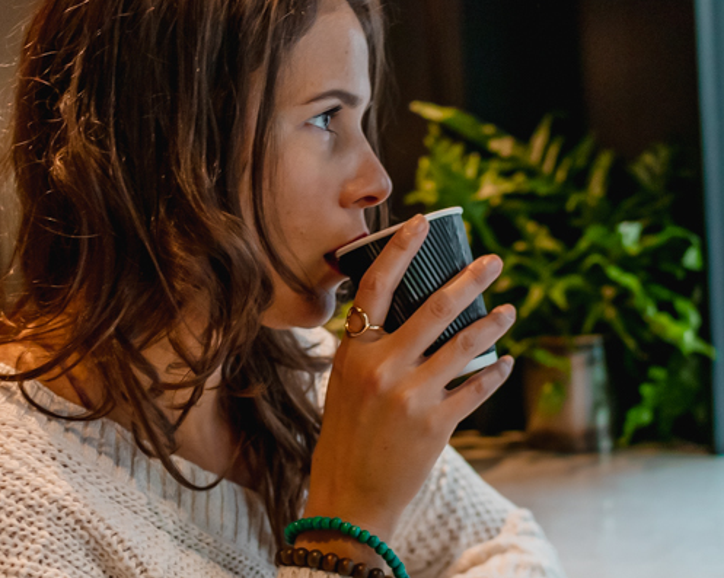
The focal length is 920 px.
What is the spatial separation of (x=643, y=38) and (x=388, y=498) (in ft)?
5.00

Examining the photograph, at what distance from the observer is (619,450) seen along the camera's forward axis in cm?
184

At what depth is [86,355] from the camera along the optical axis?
0.69m

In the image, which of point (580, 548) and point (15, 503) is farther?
point (580, 548)

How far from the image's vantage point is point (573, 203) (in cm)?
191

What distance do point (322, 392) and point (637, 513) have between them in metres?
0.61

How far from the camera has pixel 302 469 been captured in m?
0.90

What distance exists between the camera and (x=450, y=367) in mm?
682

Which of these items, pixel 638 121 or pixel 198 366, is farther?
pixel 638 121

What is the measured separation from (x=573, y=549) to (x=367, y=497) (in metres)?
0.68

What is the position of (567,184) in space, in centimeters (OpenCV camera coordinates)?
(45, -23, 200)

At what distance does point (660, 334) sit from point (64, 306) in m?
1.29

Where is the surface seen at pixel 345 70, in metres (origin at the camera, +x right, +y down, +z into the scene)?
(-0.01, -0.18, 0.75)

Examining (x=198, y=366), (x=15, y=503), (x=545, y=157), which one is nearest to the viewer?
(x=15, y=503)

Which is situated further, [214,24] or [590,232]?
[590,232]

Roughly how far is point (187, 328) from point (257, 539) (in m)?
0.21

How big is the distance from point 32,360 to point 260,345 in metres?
0.28

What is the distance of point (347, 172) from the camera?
2.47 feet

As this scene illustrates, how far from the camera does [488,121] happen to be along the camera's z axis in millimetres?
2135

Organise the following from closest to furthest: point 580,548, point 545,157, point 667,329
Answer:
1. point 580,548
2. point 667,329
3. point 545,157

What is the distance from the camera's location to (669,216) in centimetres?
185

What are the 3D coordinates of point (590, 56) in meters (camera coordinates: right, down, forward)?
(0.52, -0.53, 2.09)

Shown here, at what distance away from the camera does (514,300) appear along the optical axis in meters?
1.91
